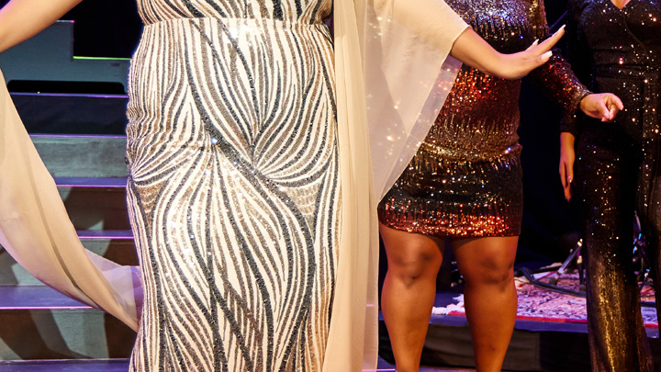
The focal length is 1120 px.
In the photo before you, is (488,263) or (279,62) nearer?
(279,62)

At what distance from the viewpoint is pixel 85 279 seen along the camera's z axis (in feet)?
8.88

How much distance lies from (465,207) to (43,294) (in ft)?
5.74

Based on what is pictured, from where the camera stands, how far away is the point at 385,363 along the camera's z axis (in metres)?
4.26

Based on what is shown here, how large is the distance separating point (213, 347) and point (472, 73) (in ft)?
5.35

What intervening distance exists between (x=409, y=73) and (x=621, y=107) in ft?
2.67

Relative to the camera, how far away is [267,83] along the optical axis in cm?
227

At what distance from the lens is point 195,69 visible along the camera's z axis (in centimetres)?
226

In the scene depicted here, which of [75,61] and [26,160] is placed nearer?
[26,160]

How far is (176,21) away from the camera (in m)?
2.30

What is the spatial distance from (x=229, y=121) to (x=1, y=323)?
84.2 inches

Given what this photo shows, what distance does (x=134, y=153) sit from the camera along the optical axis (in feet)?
7.72

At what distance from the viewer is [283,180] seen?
228 cm

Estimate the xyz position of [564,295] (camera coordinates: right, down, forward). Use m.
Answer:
(1.33, 0.63, 6.32)

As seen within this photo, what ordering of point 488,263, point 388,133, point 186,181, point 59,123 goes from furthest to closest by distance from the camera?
point 59,123, point 488,263, point 388,133, point 186,181

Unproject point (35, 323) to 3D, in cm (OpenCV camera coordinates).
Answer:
(-102, 48, 413)

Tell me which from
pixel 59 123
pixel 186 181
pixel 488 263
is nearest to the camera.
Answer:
pixel 186 181

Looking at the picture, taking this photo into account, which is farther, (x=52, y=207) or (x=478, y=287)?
(x=478, y=287)

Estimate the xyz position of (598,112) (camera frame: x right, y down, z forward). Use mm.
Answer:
(813, -223, 3348)

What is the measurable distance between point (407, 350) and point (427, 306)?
0.52 feet

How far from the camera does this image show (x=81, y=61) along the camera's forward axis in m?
6.40

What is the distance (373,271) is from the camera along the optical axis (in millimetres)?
2497

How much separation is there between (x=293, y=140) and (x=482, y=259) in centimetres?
151
